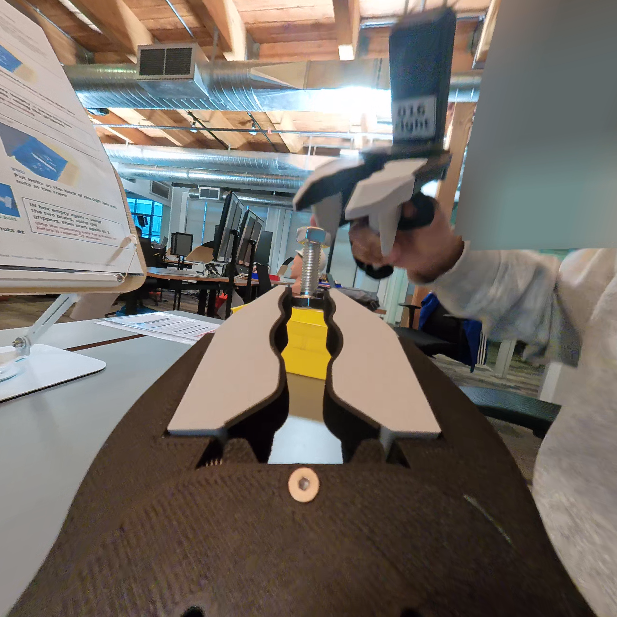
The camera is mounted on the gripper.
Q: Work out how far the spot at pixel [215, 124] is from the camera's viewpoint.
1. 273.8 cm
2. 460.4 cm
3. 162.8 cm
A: 2
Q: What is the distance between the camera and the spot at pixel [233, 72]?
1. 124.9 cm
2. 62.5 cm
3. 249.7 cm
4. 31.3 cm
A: 3
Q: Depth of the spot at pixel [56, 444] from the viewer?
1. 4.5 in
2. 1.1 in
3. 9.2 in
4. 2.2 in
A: 3
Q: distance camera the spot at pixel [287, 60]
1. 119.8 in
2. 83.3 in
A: 1
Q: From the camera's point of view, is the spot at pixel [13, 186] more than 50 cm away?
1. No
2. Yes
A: 1
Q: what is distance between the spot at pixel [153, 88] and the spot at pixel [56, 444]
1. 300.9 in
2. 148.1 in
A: 2
